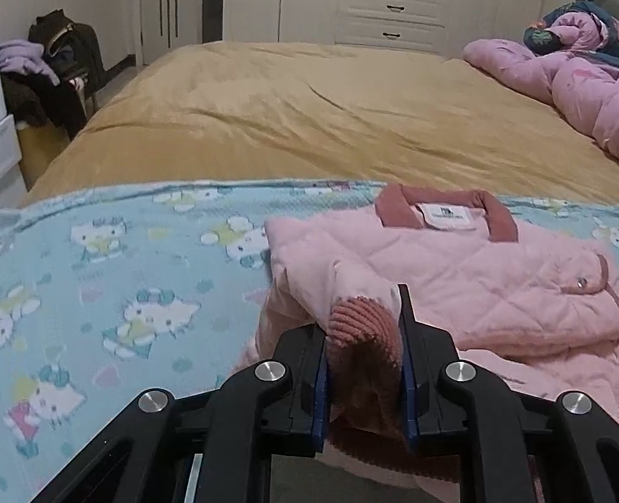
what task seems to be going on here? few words folding a pink jacket
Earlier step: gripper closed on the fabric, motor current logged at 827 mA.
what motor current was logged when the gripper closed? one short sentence The logged motor current was 827 mA.
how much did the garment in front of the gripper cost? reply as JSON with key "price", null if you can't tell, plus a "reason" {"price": null, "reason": "can't tell the cost from the photo"}
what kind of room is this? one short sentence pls It looks like a bedroom, with a large bed and white cabinets behind it.
I want to know how far the blue cat-print blanket at pixel [85, 296] is from the camera. Answer in inches. 17.3 inches
